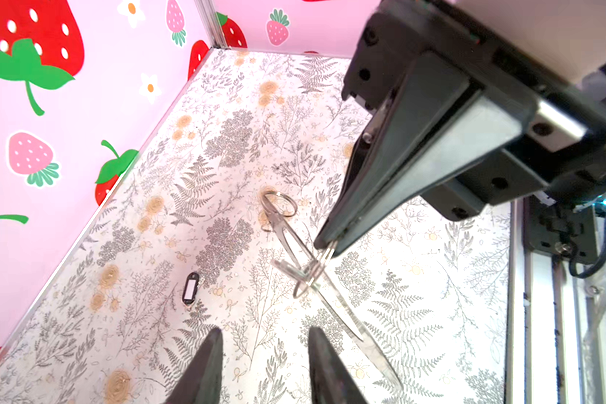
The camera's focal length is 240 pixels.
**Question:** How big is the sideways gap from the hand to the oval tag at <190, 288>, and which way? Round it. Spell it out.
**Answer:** Five inches left

